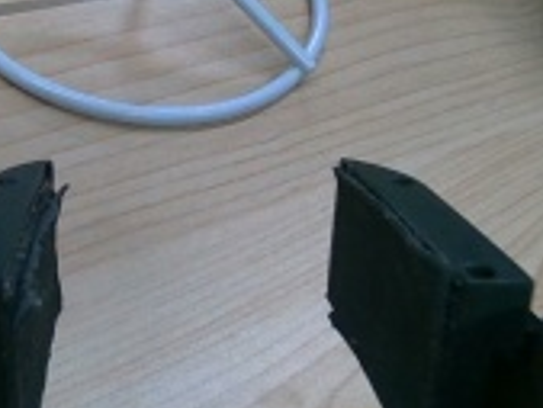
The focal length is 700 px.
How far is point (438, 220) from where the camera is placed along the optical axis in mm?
89

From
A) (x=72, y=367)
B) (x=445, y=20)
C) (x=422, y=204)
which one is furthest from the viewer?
(x=445, y=20)

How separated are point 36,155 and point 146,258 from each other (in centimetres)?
4.3

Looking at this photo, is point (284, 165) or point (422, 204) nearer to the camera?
point (422, 204)

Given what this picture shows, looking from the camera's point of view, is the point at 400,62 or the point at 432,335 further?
the point at 400,62

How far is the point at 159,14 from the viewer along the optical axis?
0.234m

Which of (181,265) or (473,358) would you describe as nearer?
(473,358)

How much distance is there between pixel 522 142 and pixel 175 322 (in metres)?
0.138

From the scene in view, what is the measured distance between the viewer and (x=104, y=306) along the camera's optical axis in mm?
169

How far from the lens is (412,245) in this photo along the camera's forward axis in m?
0.085

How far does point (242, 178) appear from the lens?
0.205 metres

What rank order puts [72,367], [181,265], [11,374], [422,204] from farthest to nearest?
1. [181,265]
2. [72,367]
3. [422,204]
4. [11,374]

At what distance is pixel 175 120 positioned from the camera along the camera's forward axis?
205mm

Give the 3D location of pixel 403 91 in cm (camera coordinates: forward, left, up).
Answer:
(24.7, -4.3, 3.8)

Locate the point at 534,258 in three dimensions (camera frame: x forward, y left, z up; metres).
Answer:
(0.221, -0.073, -0.015)

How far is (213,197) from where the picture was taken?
0.649 feet

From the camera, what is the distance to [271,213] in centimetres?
20.1

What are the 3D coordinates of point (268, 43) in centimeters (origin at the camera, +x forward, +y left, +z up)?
(24.1, 0.2, 5.5)

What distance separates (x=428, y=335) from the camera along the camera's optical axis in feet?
0.268

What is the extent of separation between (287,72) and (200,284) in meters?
0.081

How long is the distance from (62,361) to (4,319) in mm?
94

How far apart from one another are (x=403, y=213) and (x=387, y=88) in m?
0.161

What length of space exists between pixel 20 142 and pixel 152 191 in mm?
40
